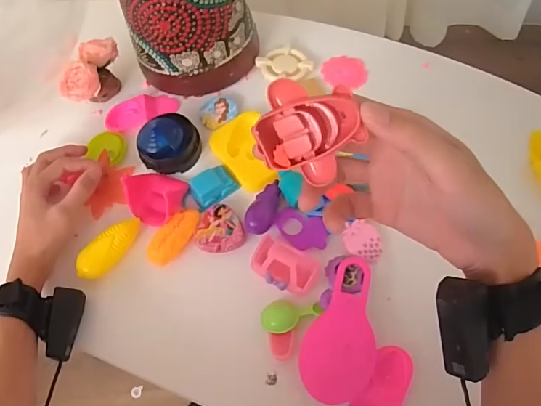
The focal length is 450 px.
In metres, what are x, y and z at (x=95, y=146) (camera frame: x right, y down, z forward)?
(-0.195, -0.070, 0.482)

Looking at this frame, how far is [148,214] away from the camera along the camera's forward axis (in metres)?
0.446

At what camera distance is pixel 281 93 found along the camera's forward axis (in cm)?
24.3

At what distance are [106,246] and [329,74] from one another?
1.033 ft

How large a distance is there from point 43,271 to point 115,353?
0.366ft

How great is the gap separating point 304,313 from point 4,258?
0.342 meters

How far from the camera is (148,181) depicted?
1.524ft

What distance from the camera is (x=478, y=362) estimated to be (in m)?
0.261

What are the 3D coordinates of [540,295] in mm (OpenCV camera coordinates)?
(182, 51, 255)

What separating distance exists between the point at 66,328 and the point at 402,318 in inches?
12.57

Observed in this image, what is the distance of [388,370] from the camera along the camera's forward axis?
1.192 ft

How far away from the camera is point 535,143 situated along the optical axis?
459 millimetres

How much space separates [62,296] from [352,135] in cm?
31.2

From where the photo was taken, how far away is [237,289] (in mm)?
405

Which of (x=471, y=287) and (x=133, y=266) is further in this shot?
(x=133, y=266)

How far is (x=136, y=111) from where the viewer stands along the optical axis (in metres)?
0.498

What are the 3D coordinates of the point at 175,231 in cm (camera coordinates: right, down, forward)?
(-9.2, 2.7, 42.9)

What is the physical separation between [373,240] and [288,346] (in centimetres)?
12.9

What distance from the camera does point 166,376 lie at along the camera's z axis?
1.216 ft
